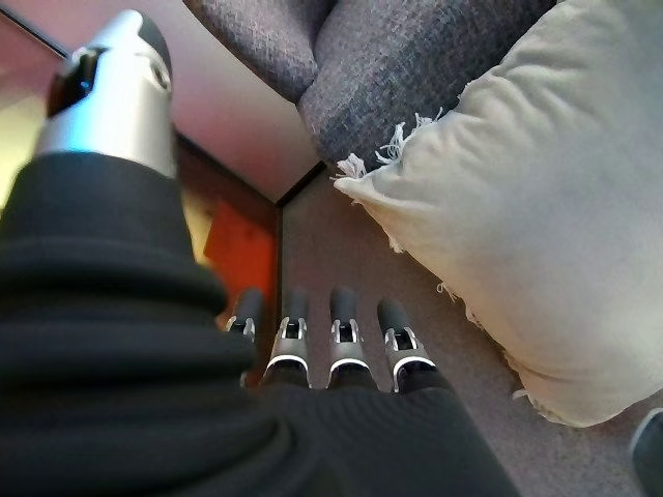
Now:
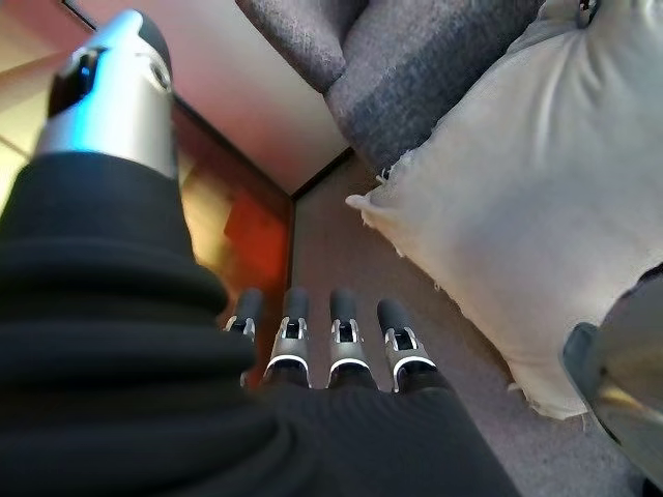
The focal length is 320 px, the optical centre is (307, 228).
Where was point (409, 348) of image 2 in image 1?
on the gripper
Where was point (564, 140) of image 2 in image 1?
[586, 162]
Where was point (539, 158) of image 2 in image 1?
[555, 185]
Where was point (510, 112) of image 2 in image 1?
[516, 130]
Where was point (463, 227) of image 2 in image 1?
[465, 260]
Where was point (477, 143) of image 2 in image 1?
[477, 168]
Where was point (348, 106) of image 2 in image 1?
[321, 121]
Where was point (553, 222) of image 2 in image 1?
[574, 256]
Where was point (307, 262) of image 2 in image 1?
[295, 278]
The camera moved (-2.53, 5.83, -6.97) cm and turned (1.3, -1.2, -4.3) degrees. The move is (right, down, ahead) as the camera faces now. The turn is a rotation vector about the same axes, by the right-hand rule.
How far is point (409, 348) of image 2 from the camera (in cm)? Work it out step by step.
In image 1: it moves with the camera, so can't triangulate
Estimated depth: about 12.4 cm
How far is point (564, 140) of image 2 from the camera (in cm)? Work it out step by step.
In image 1: (586, 162)
Lens distortion: too large to triangulate
Estimated depth: about 32.9 cm
